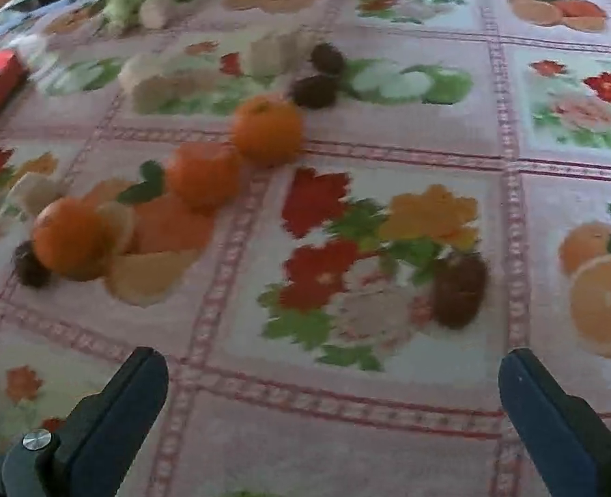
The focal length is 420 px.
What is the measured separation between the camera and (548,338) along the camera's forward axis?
0.14 m

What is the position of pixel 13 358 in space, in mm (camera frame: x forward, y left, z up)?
(166, 145, -55)

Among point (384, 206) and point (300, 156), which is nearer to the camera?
point (384, 206)

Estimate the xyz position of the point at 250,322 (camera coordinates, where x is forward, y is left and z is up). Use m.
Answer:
(0.165, 0.022, -0.029)

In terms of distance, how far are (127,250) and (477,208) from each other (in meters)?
0.17

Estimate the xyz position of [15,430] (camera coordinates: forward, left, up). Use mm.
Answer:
(147, 135, -84)

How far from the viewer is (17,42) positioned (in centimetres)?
36.5

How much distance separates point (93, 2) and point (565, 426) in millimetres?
539

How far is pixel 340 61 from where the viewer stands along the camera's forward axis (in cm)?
23.1

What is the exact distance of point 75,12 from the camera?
373 millimetres

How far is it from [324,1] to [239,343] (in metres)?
0.28

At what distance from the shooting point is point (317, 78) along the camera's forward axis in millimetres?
216

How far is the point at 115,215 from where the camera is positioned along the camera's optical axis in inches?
7.99

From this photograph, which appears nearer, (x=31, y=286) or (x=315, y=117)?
(x=31, y=286)

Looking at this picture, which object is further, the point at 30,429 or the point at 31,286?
the point at 31,286

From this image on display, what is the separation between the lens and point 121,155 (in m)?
0.23

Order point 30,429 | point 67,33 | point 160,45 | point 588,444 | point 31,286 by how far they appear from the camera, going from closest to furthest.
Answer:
1. point 588,444
2. point 30,429
3. point 31,286
4. point 160,45
5. point 67,33

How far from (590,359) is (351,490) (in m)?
0.10

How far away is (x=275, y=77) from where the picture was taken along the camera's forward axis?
0.25 meters

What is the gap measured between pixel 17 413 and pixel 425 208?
213 mm

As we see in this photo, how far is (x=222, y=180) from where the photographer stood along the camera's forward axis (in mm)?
182

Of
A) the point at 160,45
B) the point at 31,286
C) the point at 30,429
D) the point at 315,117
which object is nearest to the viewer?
the point at 30,429

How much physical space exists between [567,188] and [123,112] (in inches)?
10.36
